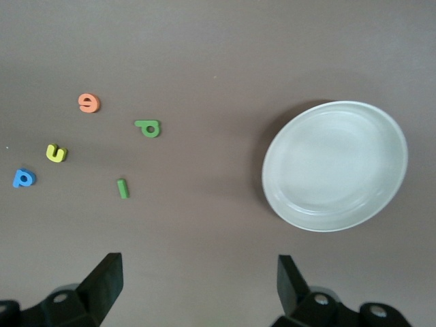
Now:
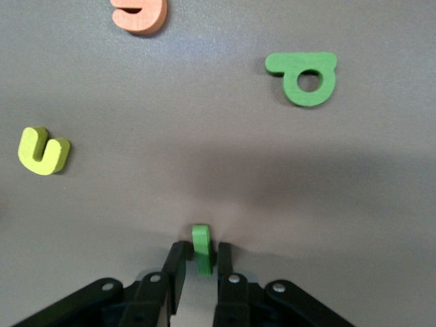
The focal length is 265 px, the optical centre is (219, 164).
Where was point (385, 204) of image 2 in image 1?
[185, 170]
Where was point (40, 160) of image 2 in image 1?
[55, 156]
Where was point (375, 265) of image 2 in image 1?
[186, 192]
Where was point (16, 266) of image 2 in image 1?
[46, 199]
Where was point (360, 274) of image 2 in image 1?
[182, 195]
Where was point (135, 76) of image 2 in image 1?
[90, 126]
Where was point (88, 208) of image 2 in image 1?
[76, 174]
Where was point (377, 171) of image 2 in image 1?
[180, 158]
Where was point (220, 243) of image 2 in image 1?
[129, 186]
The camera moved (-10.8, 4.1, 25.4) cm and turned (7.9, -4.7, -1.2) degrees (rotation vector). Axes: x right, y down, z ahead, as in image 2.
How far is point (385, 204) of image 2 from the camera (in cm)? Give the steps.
In image 1: (185, 170)
Lens distortion: small
With the camera's turn undone = (185, 170) rotated by (-7.9, 4.7, 1.2) degrees = (206, 206)
Shift in x = 206 - 385 = -179 px
Pixels from centre = 206 - 219 = -13 px
Depth = (focal length * move right - pixels from centre * move ahead) / shift = (265 * (-10.8) - (-13) * 25.4) / (-179) = (-2862 - (-330.2)) / (-179) = -2531.8 / (-179) = 14.1 cm
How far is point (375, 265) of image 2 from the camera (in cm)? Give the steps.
In image 1: (186, 192)
Lens distortion: small
With the camera's turn undone = (186, 192) rotated by (-7.9, 4.7, 1.2) degrees = (206, 229)
Shift in x = 206 - 375 = -169 px
Pixels from centre = 206 - 219 = -13 px
Depth = (focal length * move right - pixels from centre * move ahead) / shift = (265 * (-10.8) - (-13) * 25.4) / (-169) = (-2862 - (-330.2)) / (-169) = -2531.8 / (-169) = 15.0 cm
